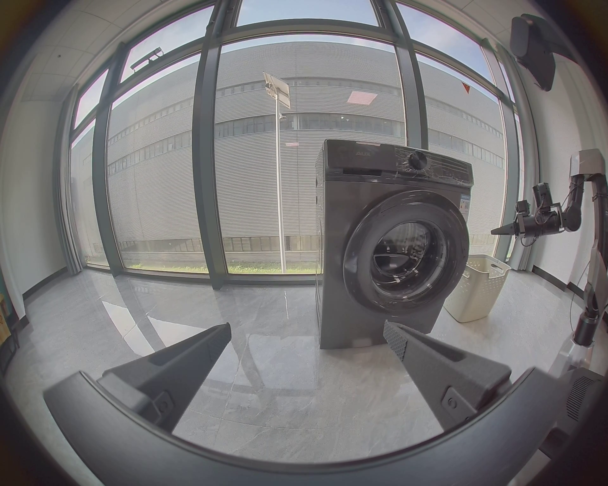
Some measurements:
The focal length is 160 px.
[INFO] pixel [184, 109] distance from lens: 84.3 centimeters.
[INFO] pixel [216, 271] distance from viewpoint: 112.0 centimeters.
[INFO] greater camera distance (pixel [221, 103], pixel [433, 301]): Pixel [221, 103].
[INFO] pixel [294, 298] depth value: 106.4 centimeters.
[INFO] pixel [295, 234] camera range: 117.2 centimeters.
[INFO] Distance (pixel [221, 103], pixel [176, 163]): 55.6 centimeters.
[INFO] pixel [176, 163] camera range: 98.0 centimeters.
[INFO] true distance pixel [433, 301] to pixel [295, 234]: 91.8 centimeters.
